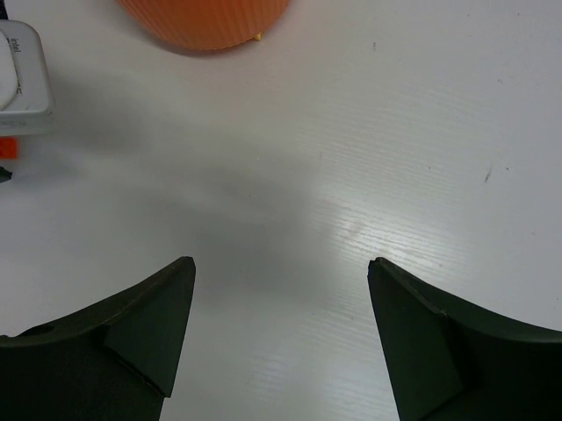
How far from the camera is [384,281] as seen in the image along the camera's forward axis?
128 millimetres

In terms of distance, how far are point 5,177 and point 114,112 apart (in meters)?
0.091

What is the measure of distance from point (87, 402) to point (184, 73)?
25.2 centimetres

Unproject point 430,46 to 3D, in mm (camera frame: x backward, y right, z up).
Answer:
(-265, 111, 130)

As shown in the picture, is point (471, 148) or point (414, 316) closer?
point (414, 316)

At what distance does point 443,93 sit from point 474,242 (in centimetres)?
11.9

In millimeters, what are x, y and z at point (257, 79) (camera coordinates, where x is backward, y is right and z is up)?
(-268, -23, 105)

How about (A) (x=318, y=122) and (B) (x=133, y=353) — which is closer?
(B) (x=133, y=353)

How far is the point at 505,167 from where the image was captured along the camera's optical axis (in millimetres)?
266

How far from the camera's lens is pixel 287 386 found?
0.273 meters

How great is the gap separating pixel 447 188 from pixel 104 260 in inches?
10.87

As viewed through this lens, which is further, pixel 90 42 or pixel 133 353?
pixel 90 42

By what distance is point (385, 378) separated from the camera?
0.271 metres

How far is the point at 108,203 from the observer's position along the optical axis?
0.272 meters

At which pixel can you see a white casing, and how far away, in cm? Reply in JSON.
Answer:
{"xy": [22, 80], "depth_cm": 13.7}

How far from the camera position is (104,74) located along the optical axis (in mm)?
269

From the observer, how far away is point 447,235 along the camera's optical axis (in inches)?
10.55

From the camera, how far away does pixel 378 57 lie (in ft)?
0.873
